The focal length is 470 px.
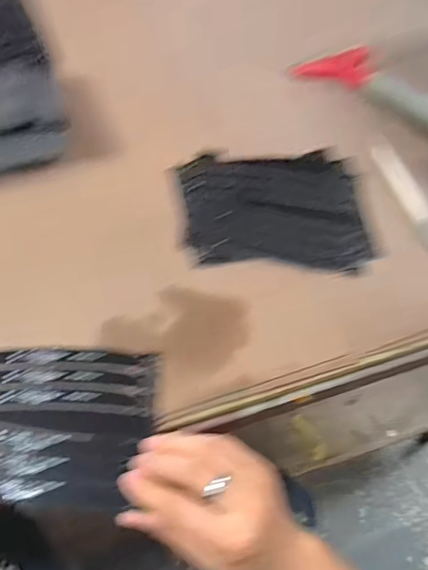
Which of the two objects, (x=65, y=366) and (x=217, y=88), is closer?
(x=65, y=366)

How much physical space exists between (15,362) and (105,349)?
68 mm

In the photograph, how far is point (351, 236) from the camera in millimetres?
447

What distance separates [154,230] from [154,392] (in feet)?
0.51

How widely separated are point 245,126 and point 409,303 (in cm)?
25.2

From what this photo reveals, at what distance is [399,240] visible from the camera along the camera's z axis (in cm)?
48.3

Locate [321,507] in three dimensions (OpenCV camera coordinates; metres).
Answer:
(0.241, 0.505, 1.014)

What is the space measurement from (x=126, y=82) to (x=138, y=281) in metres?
0.27

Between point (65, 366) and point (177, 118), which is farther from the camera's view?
point (177, 118)

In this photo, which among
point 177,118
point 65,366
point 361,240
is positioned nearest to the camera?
point 65,366

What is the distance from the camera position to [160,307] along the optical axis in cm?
37.8

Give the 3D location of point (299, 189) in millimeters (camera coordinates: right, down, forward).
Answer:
(75, -83, 473)

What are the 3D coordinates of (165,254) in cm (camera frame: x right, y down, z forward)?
(-4.4, -2.3, 41.2)

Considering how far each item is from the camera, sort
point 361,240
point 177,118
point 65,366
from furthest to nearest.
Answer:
point 177,118 → point 361,240 → point 65,366

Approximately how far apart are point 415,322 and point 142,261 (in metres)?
0.28

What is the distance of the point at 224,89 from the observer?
0.58 m

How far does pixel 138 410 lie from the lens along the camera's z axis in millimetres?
327

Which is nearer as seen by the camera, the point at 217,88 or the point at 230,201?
the point at 230,201

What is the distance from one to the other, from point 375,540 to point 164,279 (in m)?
0.91

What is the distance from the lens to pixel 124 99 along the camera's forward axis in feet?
1.78

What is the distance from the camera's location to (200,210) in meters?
0.45

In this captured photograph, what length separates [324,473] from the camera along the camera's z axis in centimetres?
103.7

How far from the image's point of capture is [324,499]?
101.9cm
